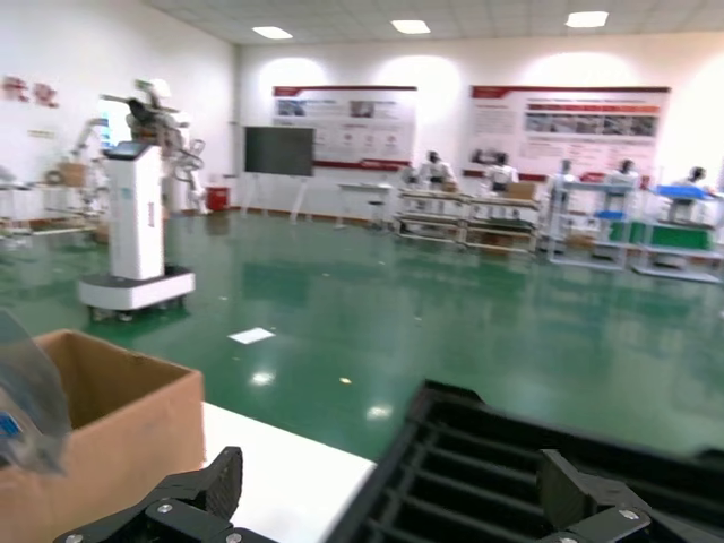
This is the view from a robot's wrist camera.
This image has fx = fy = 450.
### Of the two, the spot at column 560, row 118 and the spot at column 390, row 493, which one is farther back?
The spot at column 560, row 118.

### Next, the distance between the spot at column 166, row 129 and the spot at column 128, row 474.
308.3 cm.

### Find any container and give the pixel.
column 487, row 464

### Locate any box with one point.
column 114, row 423

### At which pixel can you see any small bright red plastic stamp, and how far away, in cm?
Not in frame.

